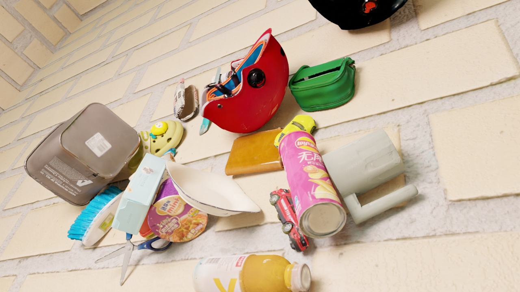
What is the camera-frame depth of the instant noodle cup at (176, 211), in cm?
74.5
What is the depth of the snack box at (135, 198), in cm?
72.8
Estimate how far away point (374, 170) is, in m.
0.533
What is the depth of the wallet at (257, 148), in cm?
78.3
